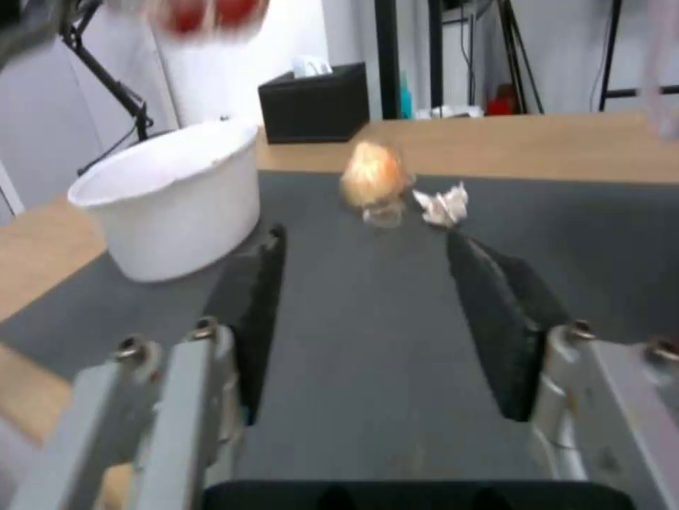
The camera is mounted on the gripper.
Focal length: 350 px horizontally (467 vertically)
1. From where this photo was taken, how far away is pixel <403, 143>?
624 millimeters.
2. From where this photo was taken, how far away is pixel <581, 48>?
2380 millimeters.
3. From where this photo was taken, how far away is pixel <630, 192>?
377 millimeters.
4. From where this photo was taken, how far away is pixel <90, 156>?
1166 millimeters.
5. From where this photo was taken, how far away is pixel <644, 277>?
284 millimeters.
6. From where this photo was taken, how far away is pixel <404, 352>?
273 millimeters.
